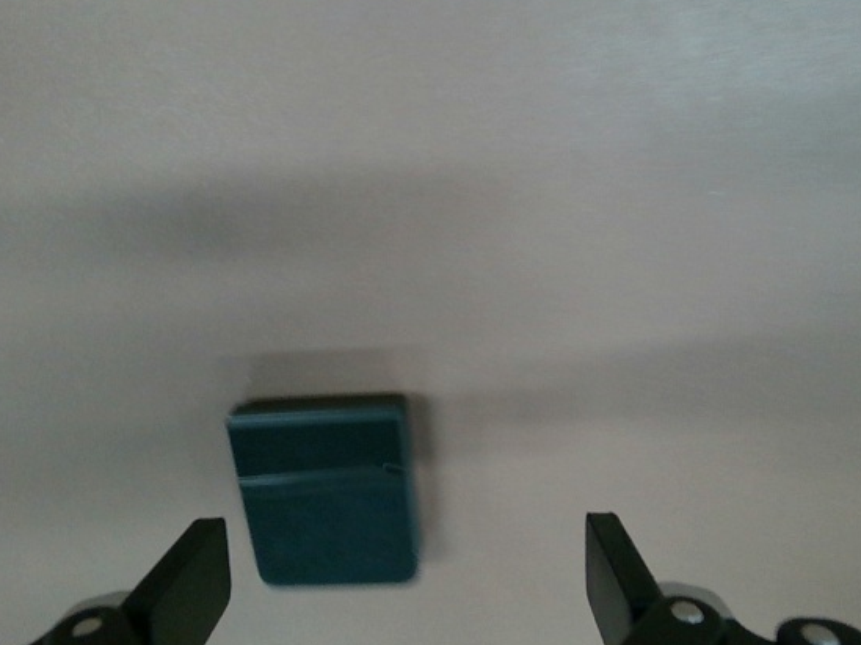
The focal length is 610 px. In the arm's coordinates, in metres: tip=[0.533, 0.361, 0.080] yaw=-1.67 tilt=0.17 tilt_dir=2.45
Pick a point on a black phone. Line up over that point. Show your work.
Black phone: pixel (322, 488)
Where the gripper would land: (438, 400)
Error right in the picture ≈ -0.046 m
Error up in the picture ≈ -0.033 m
Picture right, in the arm's axes = (cos(yaw), sin(yaw)) = (cos(-1.67), sin(-1.67)) = (-0.099, -0.995)
Picture up, in the arm's axes = (-sin(yaw), cos(yaw)) = (0.995, -0.099)
Move = error right * picture right + error up * picture up = -0.046 * (-0.099, -0.995) + (-0.033) * (0.995, -0.099) = (-0.028, 0.049) m
Target = tip + move = (0.533, 0.361) + (-0.028, 0.049) = (0.505, 0.410) m
Distance to move = sqrt((-0.028)^2 + 0.049^2) = 0.056 m
Lined up before the move (within 0.02 m)? 0.056 >= 0.02, so no
